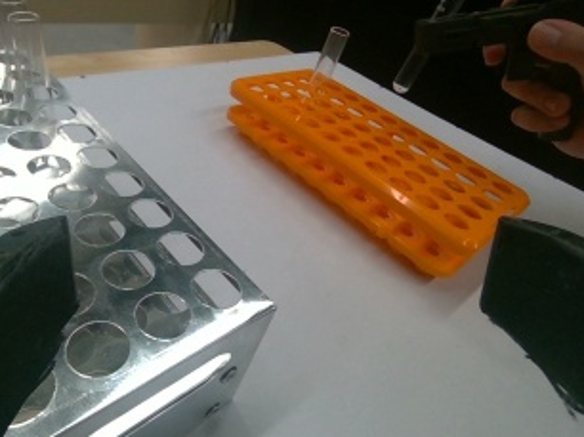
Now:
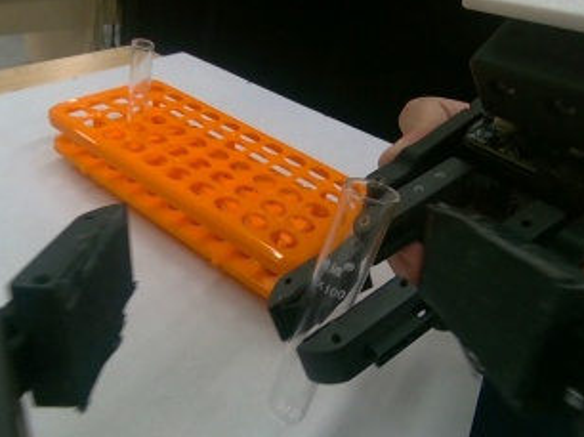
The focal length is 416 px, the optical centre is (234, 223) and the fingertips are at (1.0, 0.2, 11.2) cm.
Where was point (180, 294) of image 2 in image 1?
[342, 258]
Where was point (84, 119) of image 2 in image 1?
[262, 94]
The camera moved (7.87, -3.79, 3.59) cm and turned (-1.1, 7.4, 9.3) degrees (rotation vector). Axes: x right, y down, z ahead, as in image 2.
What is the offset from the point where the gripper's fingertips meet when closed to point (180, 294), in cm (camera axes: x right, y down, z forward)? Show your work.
Match in image 1: (342, 258)
Lens distortion: small
Corrected for the turn = (342, 258) rotated by (1.1, -7.4, -9.3) degrees = (290, 236)
Shift in x = 290 - 180 = 110 px
Pixels from centre = 290 - 234 = 56 px
Depth = (focal length · move right - pixels from centre · move ahead) / shift = (416 · 7.87 - 56 · 3.59) / 110 = (3273.92 - 201.04) / 110 = 3072.88 / 110 = 27.9 cm
Right of the camera = (x - centre x) · depth / focal length = (180 - 234) · 27.9 / 416 = -3.6 cm
Down from the camera = (y - centre y) · depth / focal length = (294 - 223) · 27.9 / 416 = 4.8 cm
Offset = (right, down, depth) - fingertips = (-3.6, 4.8, 27.9) - (1.0, 0.2, 11.2) = (-4.6, 4.6, 16.7) cm
Between the fingers? no
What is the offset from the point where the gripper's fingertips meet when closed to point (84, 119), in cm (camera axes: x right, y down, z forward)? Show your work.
Match in image 1: (262, 94)
Lens distortion: small
Corrected for the turn = (262, 94) rotated by (1.1, -7.4, -9.3) degrees = (186, 86)
Shift in x = 186 - 84 = 102 px
Pixels from centre = 186 - 234 = -48 px
Depth = (focal length · move right - pixels from centre · move ahead) / shift = (416 · 7.87 - (-48) · 3.59) / 102 = (3273.92 - (-172.32)) / 102 = 3446.24 / 102 = 33.8 cm
Right of the camera = (x - centre x) · depth / focal length = (84 - 234) · 33.8 / 416 = -12.2 cm
Down from the camera = (y - centre y) · depth / focal length = (119 - 223) · 33.8 / 416 = -8.4 cm
Offset = (right, down, depth) - fingertips = (-12.2, -8.4, 33.8) - (1.0, 0.2, 11.2) = (-13.2, -8.6, 22.6) cm
Between the fingers? no
